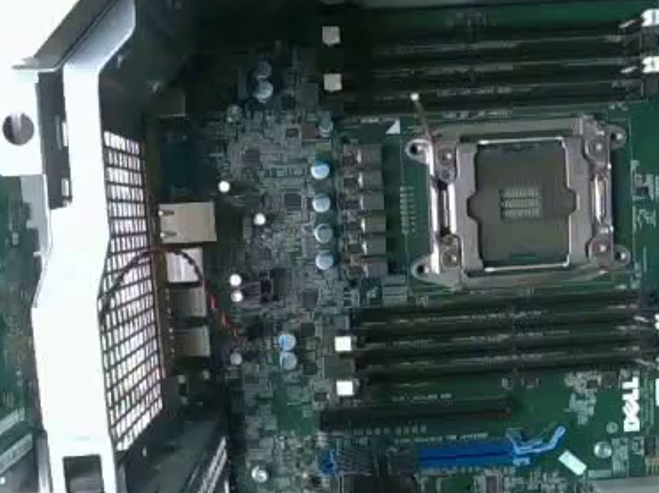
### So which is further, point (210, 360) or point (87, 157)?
point (210, 360)

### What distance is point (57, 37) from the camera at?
7 inches

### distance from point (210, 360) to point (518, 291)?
6 inches

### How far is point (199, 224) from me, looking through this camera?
12 inches

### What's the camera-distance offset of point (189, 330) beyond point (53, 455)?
5 inches

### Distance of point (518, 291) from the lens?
13 inches

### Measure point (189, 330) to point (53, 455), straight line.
5 inches

